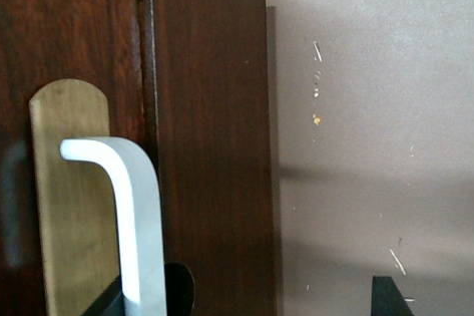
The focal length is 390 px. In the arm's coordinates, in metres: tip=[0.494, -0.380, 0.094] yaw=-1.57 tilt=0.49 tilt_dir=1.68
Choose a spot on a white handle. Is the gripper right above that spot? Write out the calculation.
White handle: at (138, 243)
Spot straight below the gripper: (340, 211)
Offset right in the image ≈ -0.015 m
Offset up in the image ≈ 0.034 m (measured parallel to the ground, though from here the point appears below the landing spot)
Image right, in the arm's axes = (cos(yaw), sin(yaw)) = (cos(-1.57), sin(-1.57)) = (0.001, -1.000)
Image up, in the arm's axes = (-sin(yaw), cos(yaw)) = (1.000, 0.001)
Move = offset right * image right + offset up * image up = -0.015 * (0.001, -1.000) + 0.034 * (1.000, 0.001) = (0.034, 0.015) m
Target = tip + move = (0.494, -0.380) + (0.034, 0.015) = (0.528, -0.365) m
Distance to move = sqrt(0.034^2 + 0.015^2) = 0.037 m
Lined up (within 0.02 m)? 0.037 >= 0.02, so no
